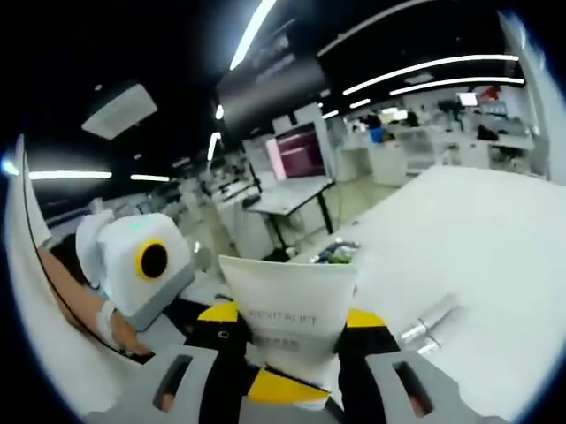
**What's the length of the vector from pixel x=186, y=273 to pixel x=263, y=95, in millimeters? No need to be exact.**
705

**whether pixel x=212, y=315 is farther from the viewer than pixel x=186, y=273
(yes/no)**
No

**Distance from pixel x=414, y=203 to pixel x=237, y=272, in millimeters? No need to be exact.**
679

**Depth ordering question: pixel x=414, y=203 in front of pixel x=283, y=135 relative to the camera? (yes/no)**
Yes

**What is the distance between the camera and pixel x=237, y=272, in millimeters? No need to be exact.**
85

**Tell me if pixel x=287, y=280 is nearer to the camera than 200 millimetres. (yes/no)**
Yes

